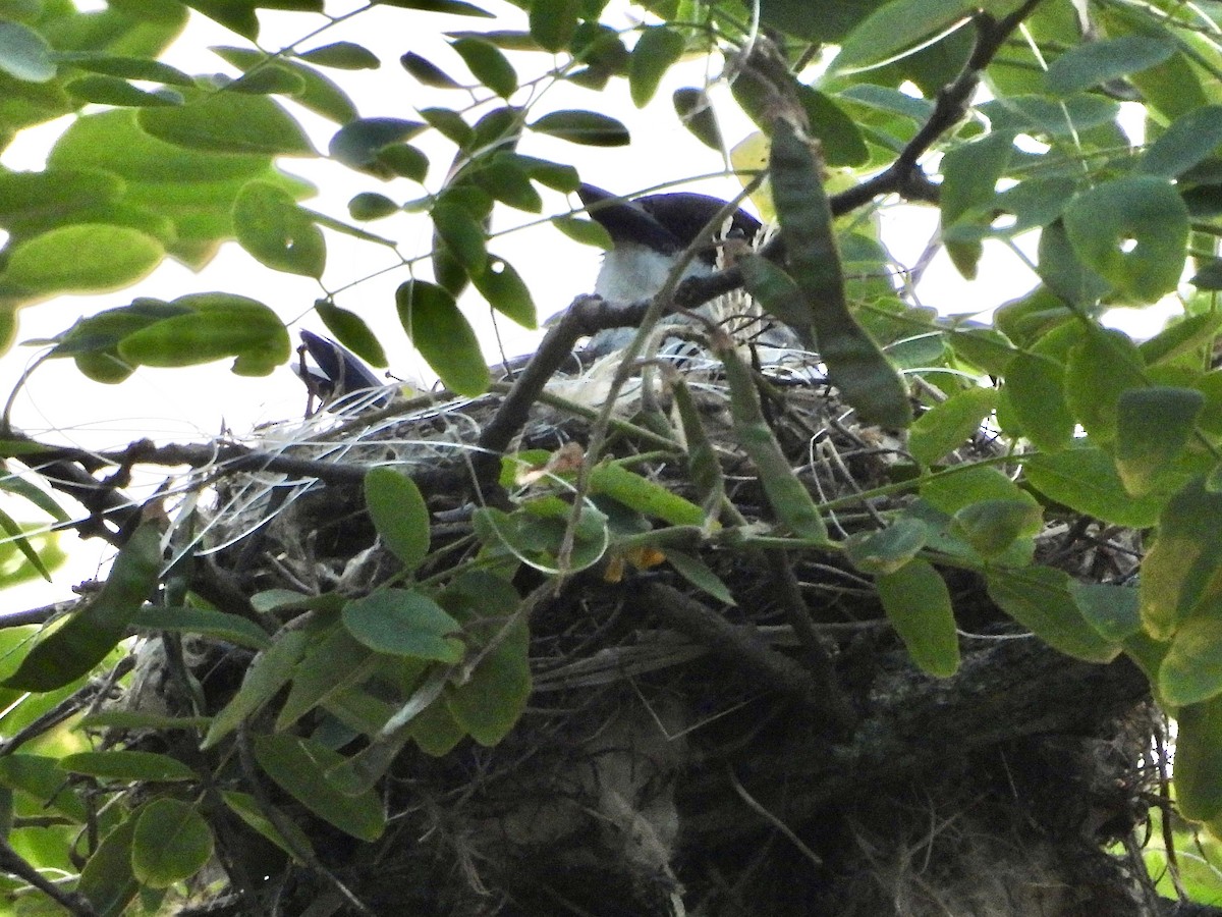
| the oval green leaf at <228, 124> maximum length | 4.0 centimeters |
| the oval green leaf at <228, 124> depth value | 52.1 centimeters |
